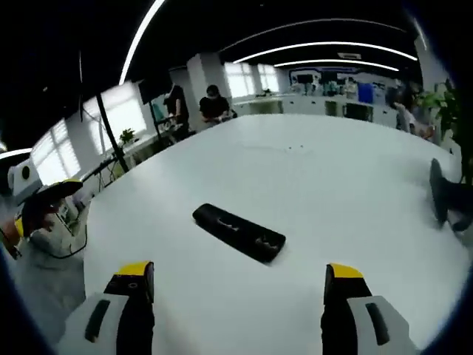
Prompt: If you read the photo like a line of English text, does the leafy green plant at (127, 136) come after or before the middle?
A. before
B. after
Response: A.

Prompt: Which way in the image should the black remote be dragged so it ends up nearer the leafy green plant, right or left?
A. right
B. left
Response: B.

